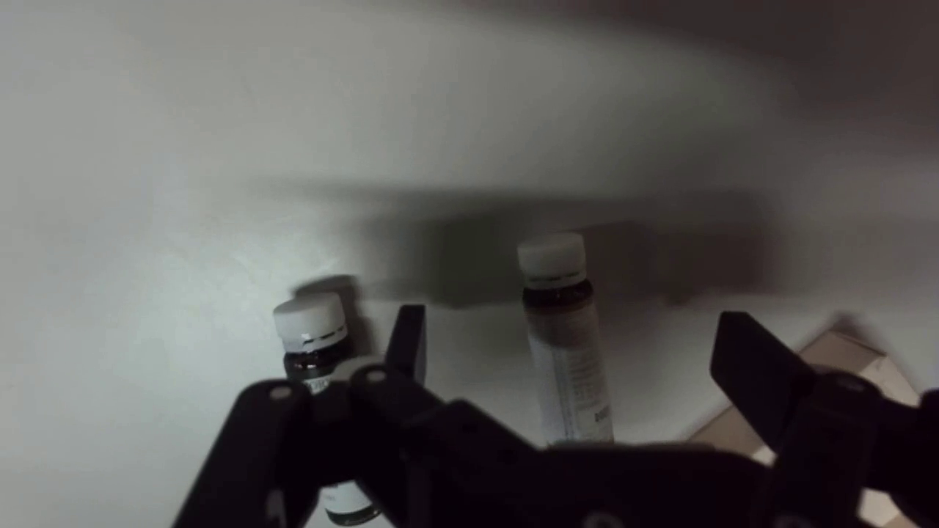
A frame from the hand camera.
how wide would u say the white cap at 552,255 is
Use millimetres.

It measures about 21 mm.

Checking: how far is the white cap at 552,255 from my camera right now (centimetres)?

The depth is 17.3 cm.

